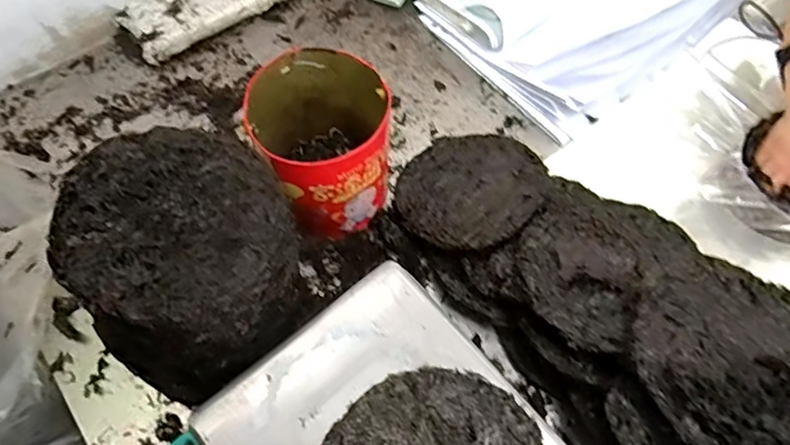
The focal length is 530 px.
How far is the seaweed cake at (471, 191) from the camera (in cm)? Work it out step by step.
Endpoints: (394, 189), (548, 189)
True size ≈ 20.5 cm
Apparent size = 548 - 394 = 154 px
Depth = focal length × true size / apparent size = 530 × 20.5 / 154 = 70.6 cm
